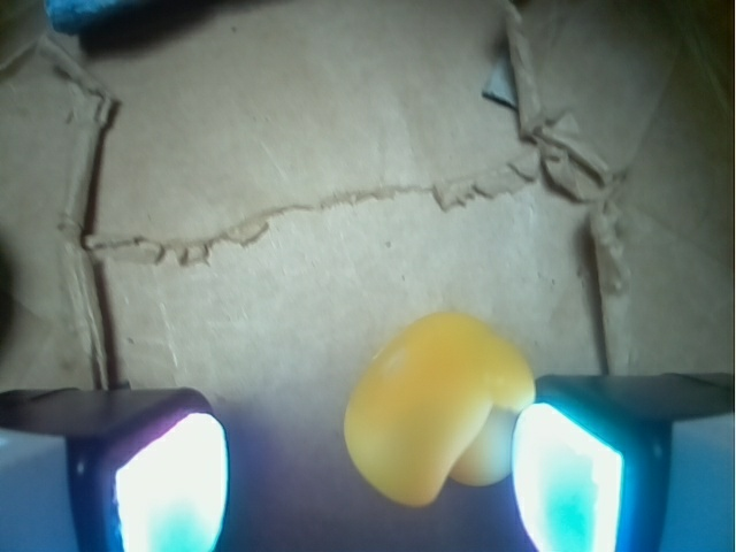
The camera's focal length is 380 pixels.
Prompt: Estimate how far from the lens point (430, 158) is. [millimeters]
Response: 86 millimeters.

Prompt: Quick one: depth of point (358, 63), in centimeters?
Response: 9.0 centimeters.

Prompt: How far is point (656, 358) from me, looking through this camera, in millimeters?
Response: 76 millimeters.

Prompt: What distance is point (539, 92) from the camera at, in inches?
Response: 3.3 inches.

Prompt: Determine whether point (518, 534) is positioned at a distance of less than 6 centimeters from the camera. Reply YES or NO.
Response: NO.

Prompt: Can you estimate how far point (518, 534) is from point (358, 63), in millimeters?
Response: 110 millimeters.

